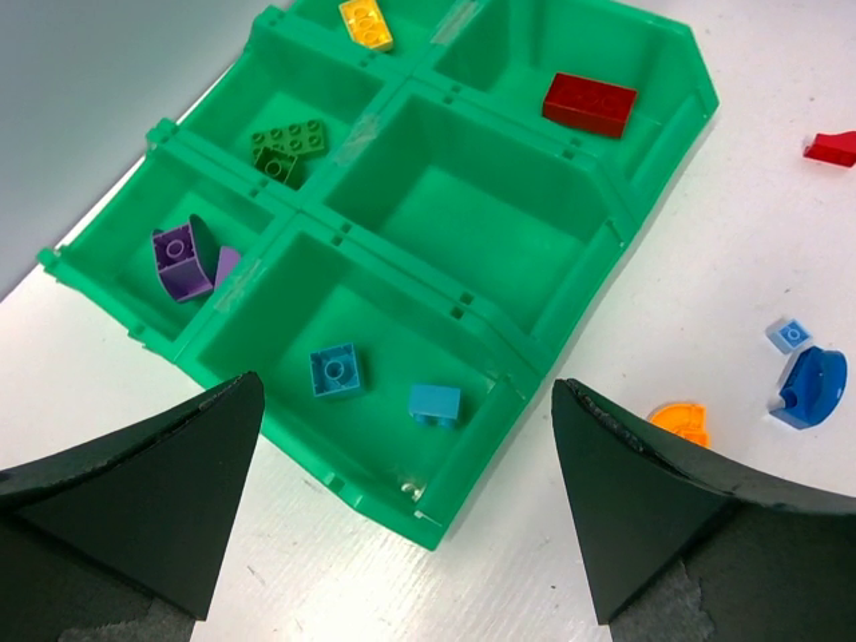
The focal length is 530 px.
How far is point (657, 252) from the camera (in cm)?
37.2
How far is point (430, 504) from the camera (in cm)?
29.4
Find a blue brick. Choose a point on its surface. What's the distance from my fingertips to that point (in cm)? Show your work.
Where the fingertips would meet: pixel (405, 386), depth ≈ 14.9 cm
Blue brick: pixel (435, 404), depth ≈ 32.2 cm
Forward = object depth - fingertip depth = 32.2 - 14.9 = 17.3 cm
Right of the fingertips ≈ 1.2 cm
Down from the fingertips ≈ 3.2 cm
Straight-line distance = √(forward² + right² + down²) = √(17.3² + 1.2² + 3.2²) = 17.6 cm
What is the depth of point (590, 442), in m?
0.117
